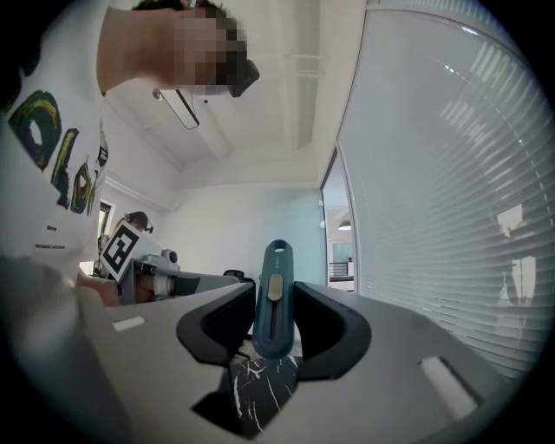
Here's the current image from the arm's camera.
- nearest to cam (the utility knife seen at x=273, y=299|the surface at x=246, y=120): utility knife seen at x=273, y=299
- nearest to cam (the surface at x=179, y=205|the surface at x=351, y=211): surface at x=351, y=211
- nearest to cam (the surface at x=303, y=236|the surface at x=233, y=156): surface at x=303, y=236
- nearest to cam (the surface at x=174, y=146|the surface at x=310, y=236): surface at x=310, y=236
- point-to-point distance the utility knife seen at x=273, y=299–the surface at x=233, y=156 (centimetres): 296
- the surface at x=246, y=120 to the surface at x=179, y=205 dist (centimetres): 212
